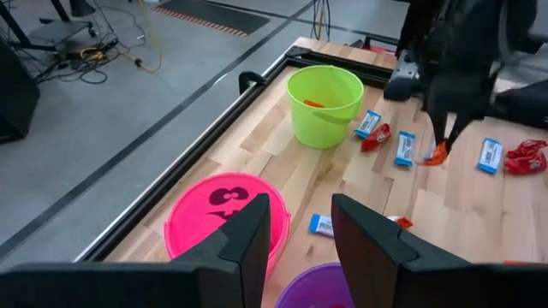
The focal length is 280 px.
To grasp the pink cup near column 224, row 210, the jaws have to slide left.
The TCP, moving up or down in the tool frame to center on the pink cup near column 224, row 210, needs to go 16.8 cm down.
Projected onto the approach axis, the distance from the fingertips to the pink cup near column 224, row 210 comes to 27.7 cm.
